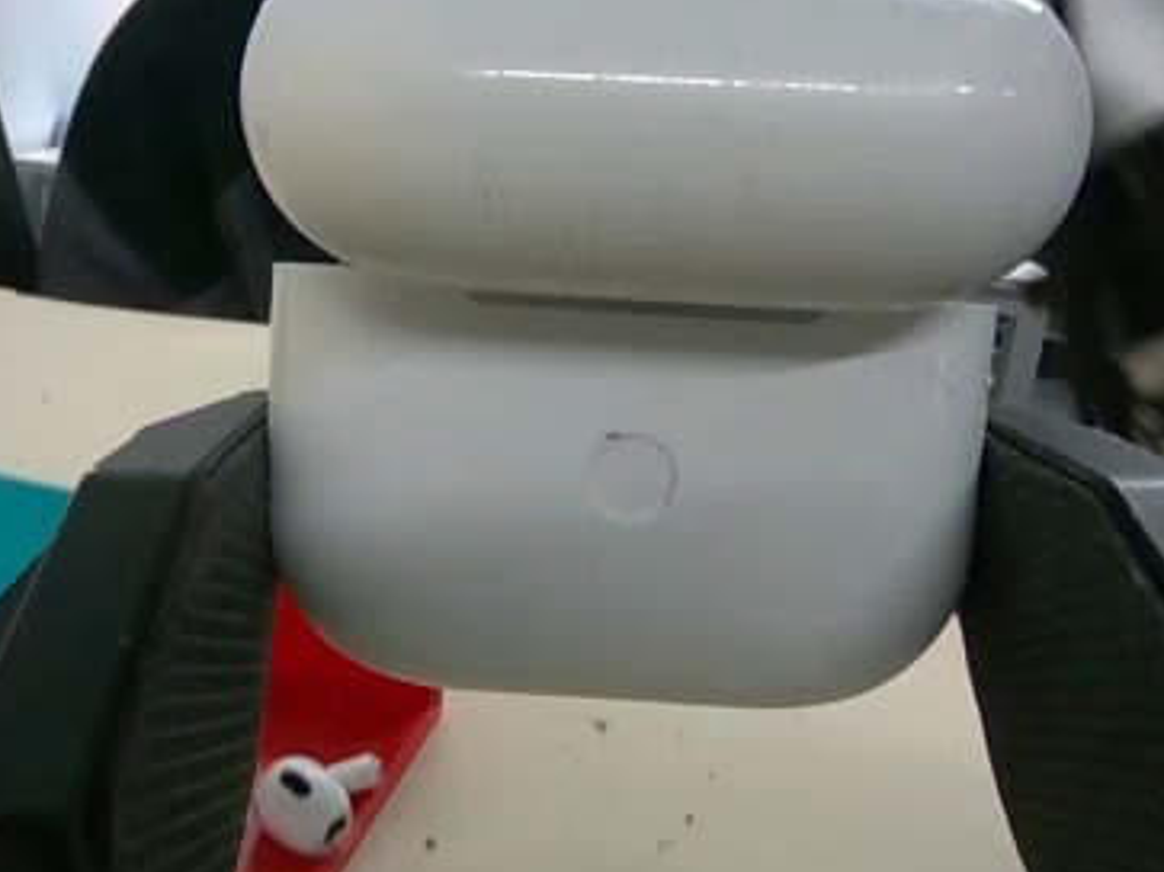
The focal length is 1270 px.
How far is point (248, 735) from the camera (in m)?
0.086
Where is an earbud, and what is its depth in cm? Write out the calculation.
Pixel: (306, 799)
Edges: (318, 763), (321, 852)
Apparent size = sqrt((321 - 318)^2 + (852 - 763)^2) = 89 px
Physical size: about 2.1 cm
Distance from the camera = focal length * physical size / apparent size = 1270 * 2.1 / 89 = 30.0 cm
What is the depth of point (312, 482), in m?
0.088
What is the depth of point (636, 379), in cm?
8.6
